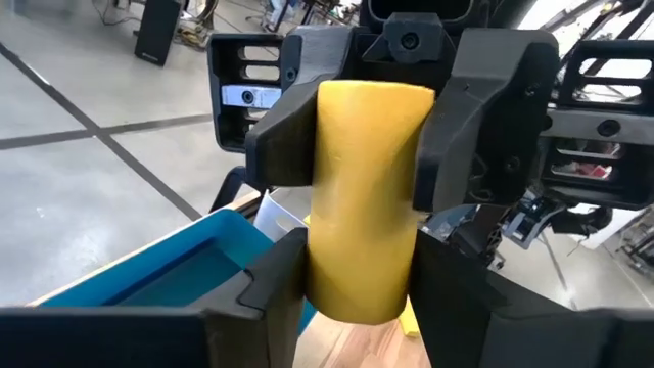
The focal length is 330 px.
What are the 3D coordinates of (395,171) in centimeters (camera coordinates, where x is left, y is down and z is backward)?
(-1.6, -0.4, -8.0)

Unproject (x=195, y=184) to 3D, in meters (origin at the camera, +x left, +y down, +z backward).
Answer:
(0.760, -0.015, -1.881)

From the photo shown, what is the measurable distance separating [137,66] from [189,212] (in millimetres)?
1711

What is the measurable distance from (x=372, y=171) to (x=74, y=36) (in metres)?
3.378

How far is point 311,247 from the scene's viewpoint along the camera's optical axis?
0.092 meters

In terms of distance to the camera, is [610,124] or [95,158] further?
[95,158]

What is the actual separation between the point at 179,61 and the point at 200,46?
29.09 inches

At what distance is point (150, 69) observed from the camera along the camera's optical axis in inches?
108.83

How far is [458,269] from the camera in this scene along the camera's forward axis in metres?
0.075

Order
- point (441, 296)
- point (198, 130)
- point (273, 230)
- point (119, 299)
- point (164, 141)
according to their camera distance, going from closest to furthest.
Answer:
point (441, 296) < point (119, 299) < point (273, 230) < point (164, 141) < point (198, 130)

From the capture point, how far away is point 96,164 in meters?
1.628

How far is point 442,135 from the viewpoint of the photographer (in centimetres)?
7.5

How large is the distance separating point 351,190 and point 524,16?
0.436ft

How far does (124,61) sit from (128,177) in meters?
1.491

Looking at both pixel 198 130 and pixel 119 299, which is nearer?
pixel 119 299

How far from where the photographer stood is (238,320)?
0.157 feet

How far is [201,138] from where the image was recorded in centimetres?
230.8

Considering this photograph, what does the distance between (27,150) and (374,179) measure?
1.981m

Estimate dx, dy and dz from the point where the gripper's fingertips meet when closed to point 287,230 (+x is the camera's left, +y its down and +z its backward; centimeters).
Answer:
(7.4, 4.7, -40.1)

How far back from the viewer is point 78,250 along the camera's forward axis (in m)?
1.236

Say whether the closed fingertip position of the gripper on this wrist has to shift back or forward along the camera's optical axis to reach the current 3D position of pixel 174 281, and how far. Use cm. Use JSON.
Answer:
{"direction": "forward", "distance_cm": 29.6}

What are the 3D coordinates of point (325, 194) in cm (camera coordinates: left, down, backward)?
(0.1, 0.2, -8.6)

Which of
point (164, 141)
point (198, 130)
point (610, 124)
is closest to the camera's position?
point (610, 124)

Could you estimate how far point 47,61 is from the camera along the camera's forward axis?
2109 mm

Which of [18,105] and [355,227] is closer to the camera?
[355,227]

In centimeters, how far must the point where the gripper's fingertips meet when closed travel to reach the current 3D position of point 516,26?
12.5

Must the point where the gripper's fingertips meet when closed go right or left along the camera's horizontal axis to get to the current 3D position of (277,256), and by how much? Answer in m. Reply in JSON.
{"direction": "left", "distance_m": 0.023}
